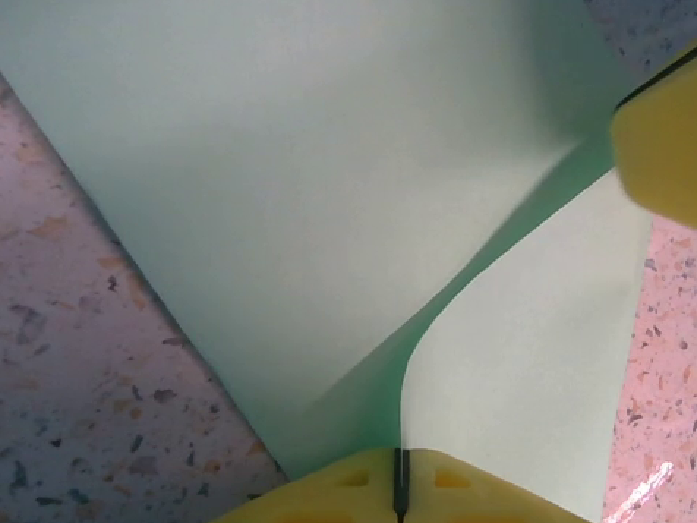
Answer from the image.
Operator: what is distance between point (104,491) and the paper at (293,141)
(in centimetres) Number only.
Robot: 5.7
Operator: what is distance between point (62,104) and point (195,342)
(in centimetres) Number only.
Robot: 3.7
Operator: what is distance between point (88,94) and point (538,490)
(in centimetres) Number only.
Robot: 10.0
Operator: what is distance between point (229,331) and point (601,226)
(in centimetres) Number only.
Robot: 7.5
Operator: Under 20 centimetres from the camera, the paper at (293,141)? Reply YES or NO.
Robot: YES.
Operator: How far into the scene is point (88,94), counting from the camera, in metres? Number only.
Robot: 0.080
